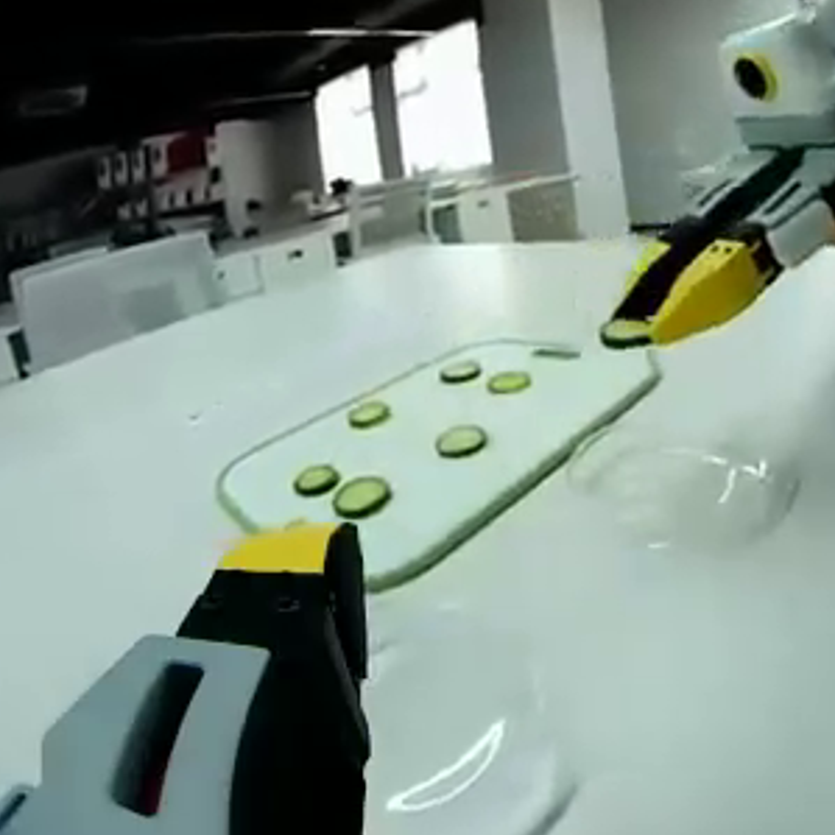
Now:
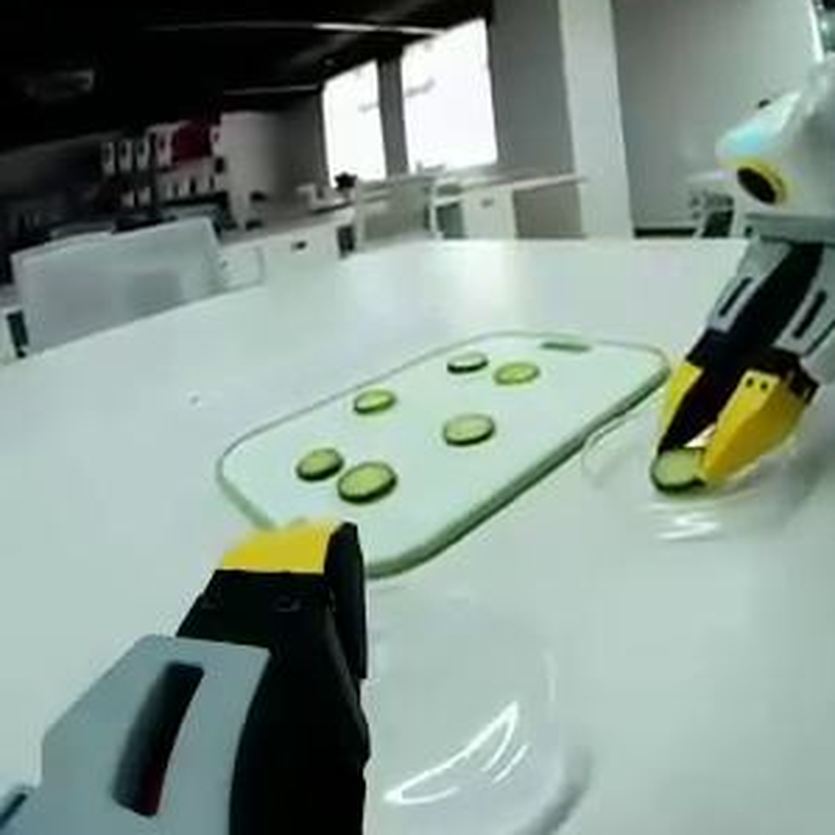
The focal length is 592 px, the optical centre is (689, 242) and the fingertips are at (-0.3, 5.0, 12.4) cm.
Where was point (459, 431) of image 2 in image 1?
[452, 443]
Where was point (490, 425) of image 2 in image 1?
[482, 436]
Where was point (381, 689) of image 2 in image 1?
[379, 694]
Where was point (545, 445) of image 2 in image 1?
[537, 455]
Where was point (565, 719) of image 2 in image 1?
[555, 728]
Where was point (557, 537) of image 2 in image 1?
[547, 548]
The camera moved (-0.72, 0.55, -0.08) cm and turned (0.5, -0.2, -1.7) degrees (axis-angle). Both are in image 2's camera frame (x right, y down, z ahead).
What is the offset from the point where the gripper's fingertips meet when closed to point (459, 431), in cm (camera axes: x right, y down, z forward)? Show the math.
Match in image 1: (452, 443)
Lens distortion: too large to triangulate
Estimated depth ≈ 30.9 cm
Right of the camera ≈ -13.2 cm
Down from the camera ≈ 10.8 cm
From the fingertips = (right, down, depth) − fingertips = (-13.2, 10.8, 30.9) − (-0.3, 5.0, 12.4) = (-12.9, 5.8, 18.5) cm
Between the fingers? no
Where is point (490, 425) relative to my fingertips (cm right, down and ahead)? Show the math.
Match in image 1: (482, 436)
Lens distortion: too large to triangulate
Estimated depth ≈ 31.5 cm
Right of the camera ≈ -11.5 cm
Down from the camera ≈ 10.5 cm
From the fingertips = (right, down, depth) − fingertips = (-11.5, 10.5, 31.5) − (-0.3, 5.0, 12.4) = (-11.2, 5.5, 19.1) cm
Between the fingers? no
